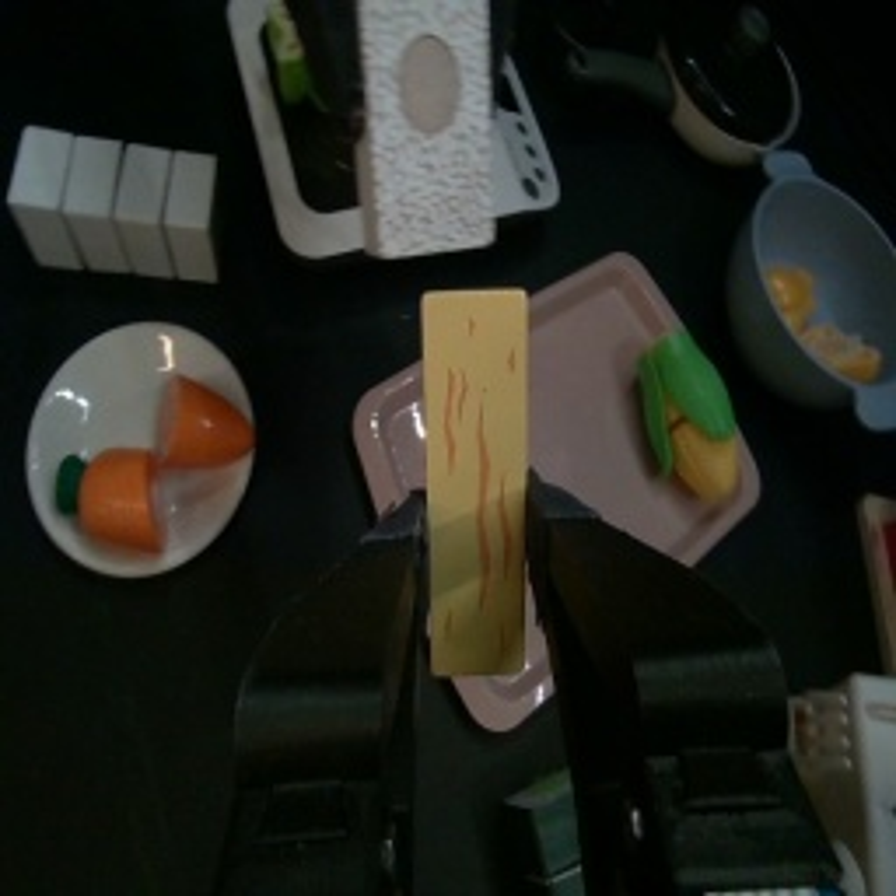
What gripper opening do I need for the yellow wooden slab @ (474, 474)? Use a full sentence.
A gripper closing on the yellow wooden slab @ (474, 474) needs an opening of about 2.3 cm.
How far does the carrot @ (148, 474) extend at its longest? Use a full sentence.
The actual length of the carrot @ (148, 474) is close to 4.6 cm.
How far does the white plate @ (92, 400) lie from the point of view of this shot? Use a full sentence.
The depth at the white plate @ (92, 400) is 28.5 cm.
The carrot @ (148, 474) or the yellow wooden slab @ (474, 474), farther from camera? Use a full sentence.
In this photo, of the carrot @ (148, 474) and the yellow wooden slab @ (474, 474), the more distant one is the carrot.
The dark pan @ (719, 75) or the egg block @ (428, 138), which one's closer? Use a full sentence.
In the depth comparison of the egg block @ (428, 138) and the dark pan @ (719, 75), the closer one is the egg block.
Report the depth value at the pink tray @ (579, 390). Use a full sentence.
The camera is separated from the pink tray @ (579, 390) by 36.7 cm.
